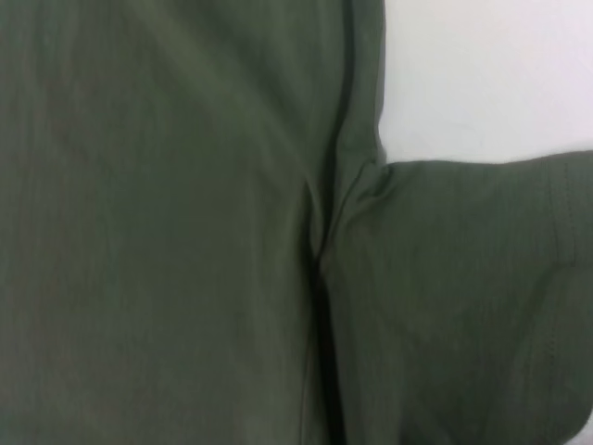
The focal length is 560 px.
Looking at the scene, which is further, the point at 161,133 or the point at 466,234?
the point at 161,133

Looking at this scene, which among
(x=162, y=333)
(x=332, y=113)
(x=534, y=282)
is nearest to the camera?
(x=534, y=282)

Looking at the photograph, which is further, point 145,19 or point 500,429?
point 145,19

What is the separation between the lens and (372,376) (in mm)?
225

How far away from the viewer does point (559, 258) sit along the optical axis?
0.649 ft

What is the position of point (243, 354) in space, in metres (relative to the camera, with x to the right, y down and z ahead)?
(-0.027, 0.059, 0.255)

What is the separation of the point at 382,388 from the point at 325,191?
84 mm

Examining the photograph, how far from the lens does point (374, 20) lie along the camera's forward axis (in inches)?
9.53

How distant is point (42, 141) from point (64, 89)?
35mm

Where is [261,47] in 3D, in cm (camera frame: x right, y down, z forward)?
(-1.9, -8.4, 26.7)

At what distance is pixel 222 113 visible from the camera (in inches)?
10.67

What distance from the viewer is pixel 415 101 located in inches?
9.16

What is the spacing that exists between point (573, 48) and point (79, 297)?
0.874ft

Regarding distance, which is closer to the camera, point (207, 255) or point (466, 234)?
point (466, 234)

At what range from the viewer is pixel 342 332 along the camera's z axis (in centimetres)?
23.3

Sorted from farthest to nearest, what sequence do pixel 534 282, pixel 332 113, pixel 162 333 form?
pixel 162 333 > pixel 332 113 > pixel 534 282

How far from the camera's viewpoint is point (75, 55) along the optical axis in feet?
1.133

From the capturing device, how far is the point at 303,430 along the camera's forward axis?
233 millimetres

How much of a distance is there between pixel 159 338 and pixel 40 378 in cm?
9.0

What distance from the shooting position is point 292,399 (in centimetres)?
23.9

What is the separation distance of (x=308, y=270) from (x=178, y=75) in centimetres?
12.5

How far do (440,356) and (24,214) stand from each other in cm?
26.7

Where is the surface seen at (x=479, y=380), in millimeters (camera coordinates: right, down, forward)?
(65, 57, 206)
